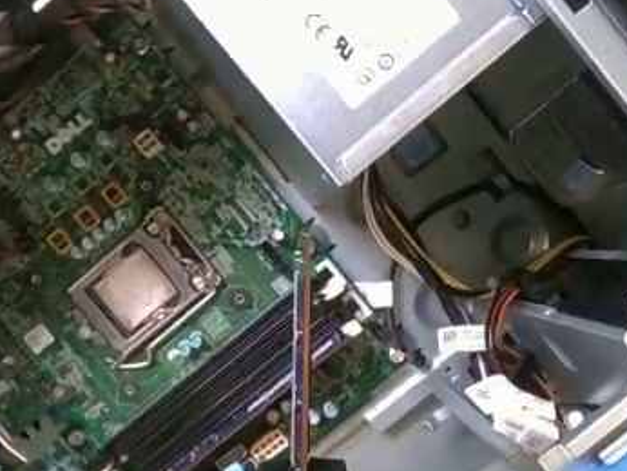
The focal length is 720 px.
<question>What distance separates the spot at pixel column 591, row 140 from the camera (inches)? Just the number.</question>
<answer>9.2</answer>
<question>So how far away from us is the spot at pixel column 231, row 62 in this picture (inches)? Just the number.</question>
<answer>9.4</answer>
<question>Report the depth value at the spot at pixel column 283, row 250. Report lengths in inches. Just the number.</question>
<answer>14.5</answer>
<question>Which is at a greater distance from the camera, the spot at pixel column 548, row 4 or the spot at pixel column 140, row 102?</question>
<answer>spot at pixel column 140, row 102</answer>
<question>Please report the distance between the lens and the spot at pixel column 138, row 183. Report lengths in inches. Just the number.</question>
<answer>14.3</answer>
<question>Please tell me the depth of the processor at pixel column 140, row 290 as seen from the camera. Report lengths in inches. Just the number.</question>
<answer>14.1</answer>
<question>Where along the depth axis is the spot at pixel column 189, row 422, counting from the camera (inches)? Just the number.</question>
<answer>14.1</answer>
